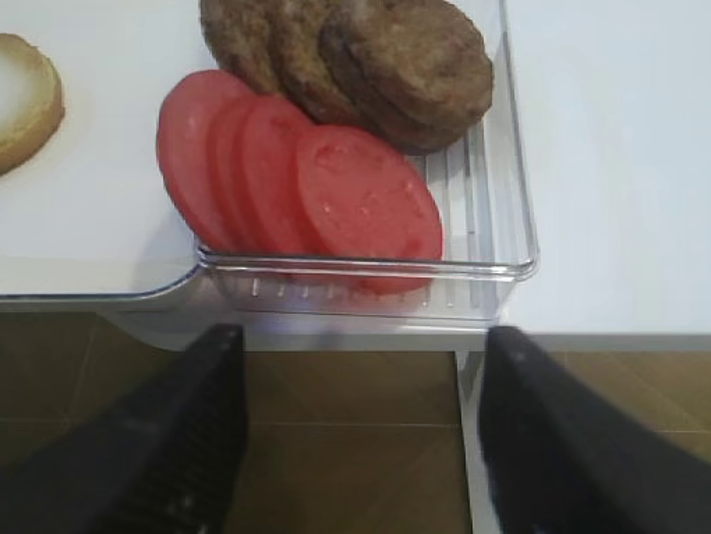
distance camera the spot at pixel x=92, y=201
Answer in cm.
32.9
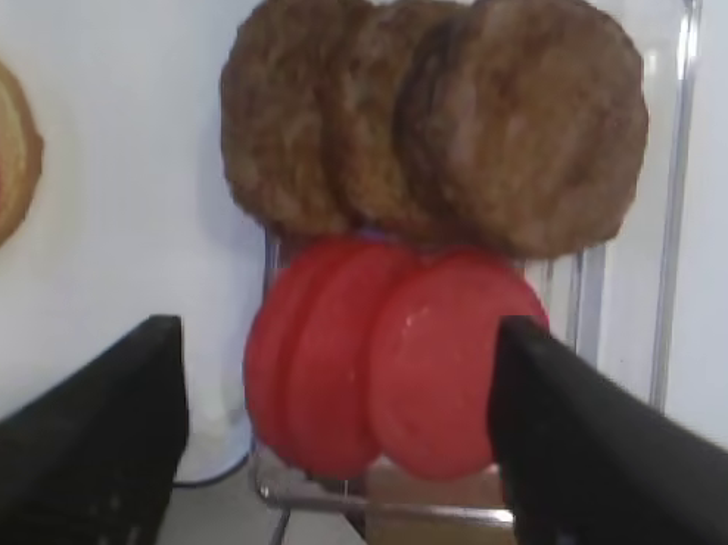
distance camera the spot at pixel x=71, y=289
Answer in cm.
28.3
